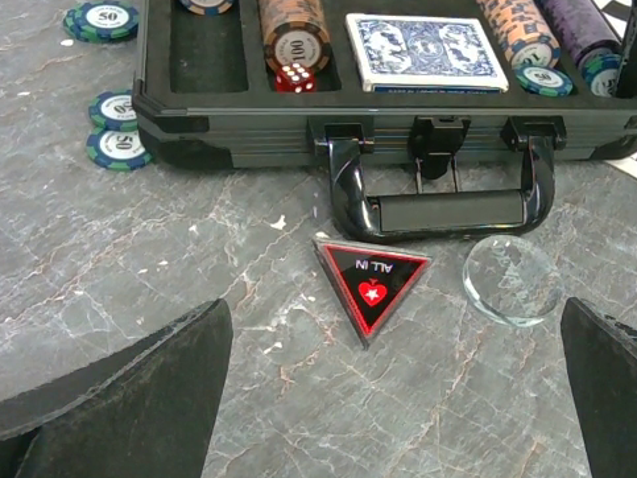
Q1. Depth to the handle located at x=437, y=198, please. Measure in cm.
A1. 32.0 centimeters

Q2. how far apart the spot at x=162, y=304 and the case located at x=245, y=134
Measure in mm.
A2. 99 millimeters

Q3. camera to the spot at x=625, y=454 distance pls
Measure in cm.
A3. 10.0 centimeters

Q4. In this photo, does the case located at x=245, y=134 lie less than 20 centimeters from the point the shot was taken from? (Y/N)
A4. N

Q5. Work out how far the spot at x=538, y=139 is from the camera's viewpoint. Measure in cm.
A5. 32.9 centimeters

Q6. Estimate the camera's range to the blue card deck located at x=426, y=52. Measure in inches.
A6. 13.5 inches

